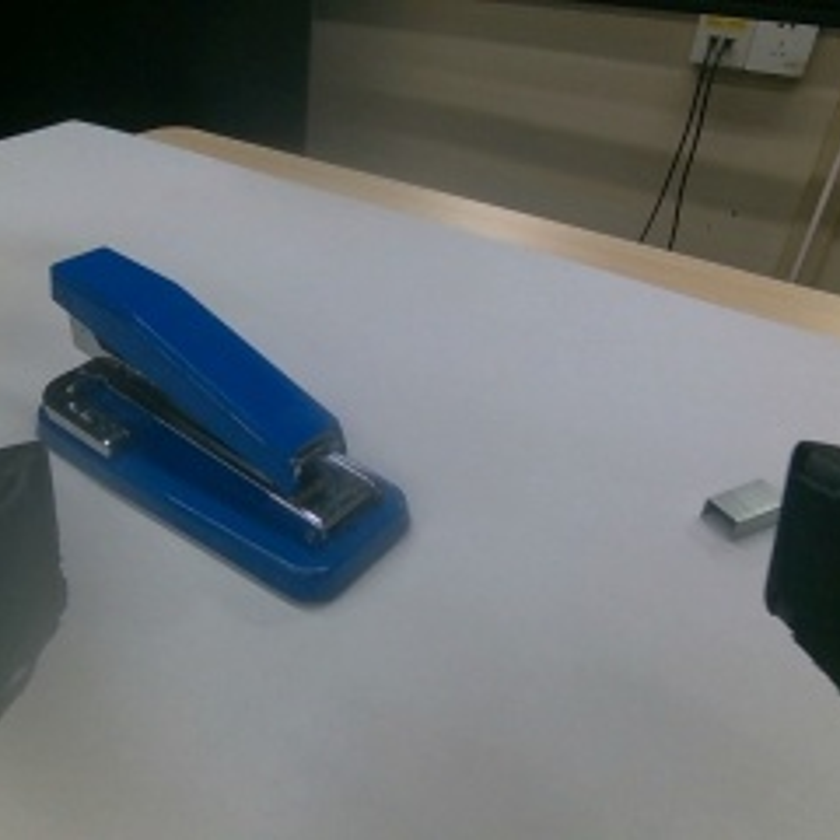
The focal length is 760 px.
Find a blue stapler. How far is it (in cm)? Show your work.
Pixel: (180, 418)
Opposite edges: (153, 511), (258, 354)
Size in the image = √((258 - 153)² + (511 - 354)²) = 189 px
Real size ≈ 5.8 cm
Depth = focal length · real size / size in the image = 760 · 5.8 / 189 = 23.3 cm
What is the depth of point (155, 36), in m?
1.06
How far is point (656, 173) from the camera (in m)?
1.37
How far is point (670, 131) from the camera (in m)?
1.33
